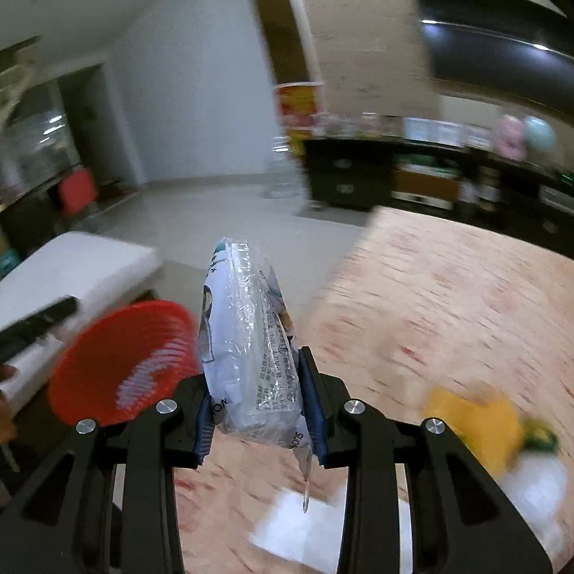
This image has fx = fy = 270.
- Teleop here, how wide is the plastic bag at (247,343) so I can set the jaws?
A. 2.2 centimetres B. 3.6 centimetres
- B
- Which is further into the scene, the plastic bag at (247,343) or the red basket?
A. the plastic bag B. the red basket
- B
